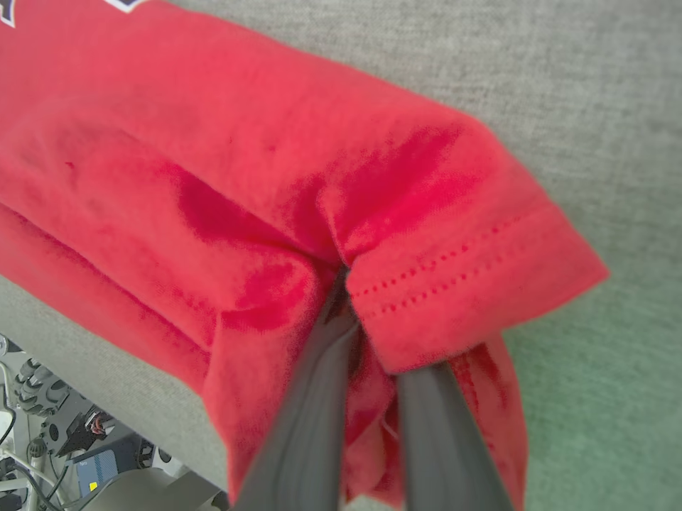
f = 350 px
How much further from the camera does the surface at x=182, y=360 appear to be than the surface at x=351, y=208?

4.3 cm

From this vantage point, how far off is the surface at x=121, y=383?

16.7 cm

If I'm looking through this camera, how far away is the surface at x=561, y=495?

8.3 cm

